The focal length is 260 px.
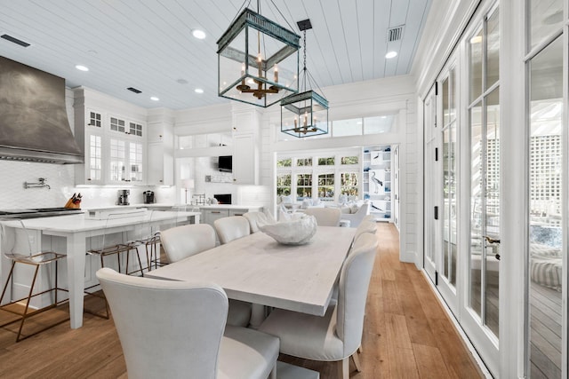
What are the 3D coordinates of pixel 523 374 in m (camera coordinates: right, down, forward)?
(1.22, 0.94, 1.33)

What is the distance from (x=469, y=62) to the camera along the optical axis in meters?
2.10

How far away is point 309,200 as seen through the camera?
9672mm

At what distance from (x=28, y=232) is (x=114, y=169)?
2.95 metres

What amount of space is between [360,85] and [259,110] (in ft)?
6.28

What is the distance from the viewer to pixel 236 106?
16.8 ft

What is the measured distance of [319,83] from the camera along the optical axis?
4.46 m

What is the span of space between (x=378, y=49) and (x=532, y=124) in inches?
99.7

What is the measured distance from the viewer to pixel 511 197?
4.61 ft

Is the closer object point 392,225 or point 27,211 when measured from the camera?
point 27,211

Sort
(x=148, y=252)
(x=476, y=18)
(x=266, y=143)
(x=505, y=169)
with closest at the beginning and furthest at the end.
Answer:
(x=505, y=169), (x=476, y=18), (x=148, y=252), (x=266, y=143)

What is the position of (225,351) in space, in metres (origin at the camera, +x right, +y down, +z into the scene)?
(-0.25, 0.69, 1.11)

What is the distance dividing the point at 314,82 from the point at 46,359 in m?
4.46

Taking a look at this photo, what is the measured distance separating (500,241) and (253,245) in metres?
1.58

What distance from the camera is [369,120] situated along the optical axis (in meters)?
4.73

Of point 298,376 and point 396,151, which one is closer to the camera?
point 298,376

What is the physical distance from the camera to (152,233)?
3424 mm

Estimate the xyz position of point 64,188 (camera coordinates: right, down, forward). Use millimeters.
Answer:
(-3870, -16, 4598)

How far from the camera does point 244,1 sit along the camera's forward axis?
2307 millimetres

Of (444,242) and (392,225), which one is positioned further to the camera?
(392,225)

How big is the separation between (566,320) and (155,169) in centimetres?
627

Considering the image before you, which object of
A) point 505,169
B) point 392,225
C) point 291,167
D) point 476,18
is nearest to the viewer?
point 505,169

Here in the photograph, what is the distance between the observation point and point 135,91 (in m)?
4.74
